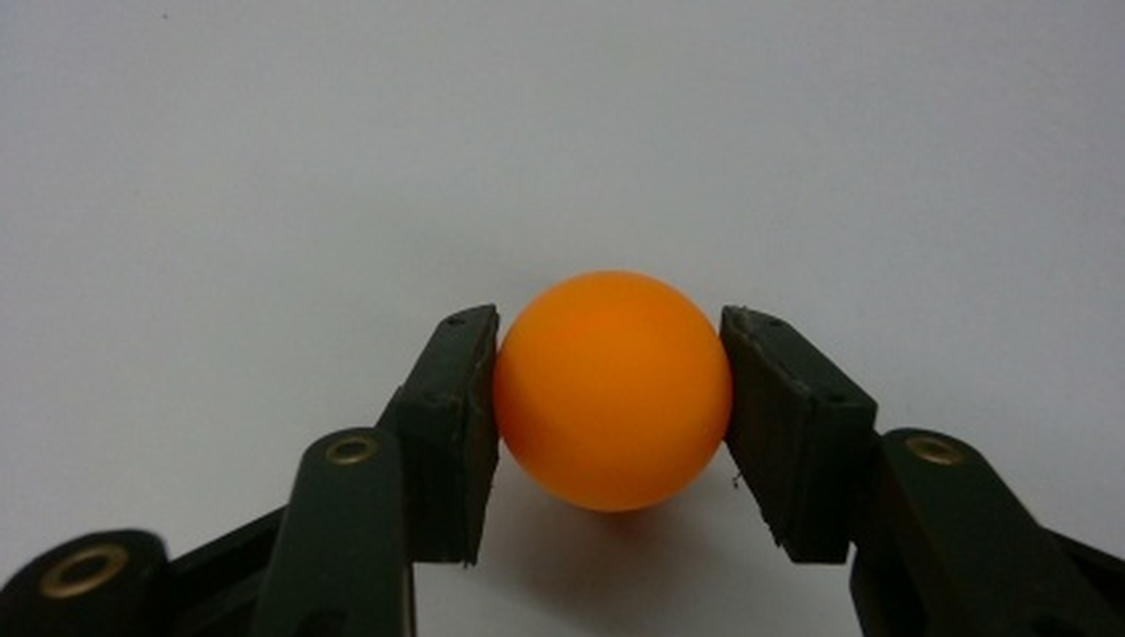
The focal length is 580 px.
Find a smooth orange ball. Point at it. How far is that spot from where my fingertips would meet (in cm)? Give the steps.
Where the fingertips would meet: pixel (607, 351), depth: about 11.2 cm
Smooth orange ball: pixel (611, 380), depth: about 7.8 cm
Ahead = object depth - fingertip depth = 7.8 - 11.2 = -3.4 cm
Right of the fingertips: about -0.2 cm
Down from the fingertips: about 0.2 cm
Total distance = sqrt(ahead^2 + right^2 + down^2) = sqrt((-3.4)^2 + (-0.2)^2 + 0.2^2) = 3.4 cm
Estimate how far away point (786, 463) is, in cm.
7.3
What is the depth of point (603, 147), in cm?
17.3
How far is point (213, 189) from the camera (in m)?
0.156
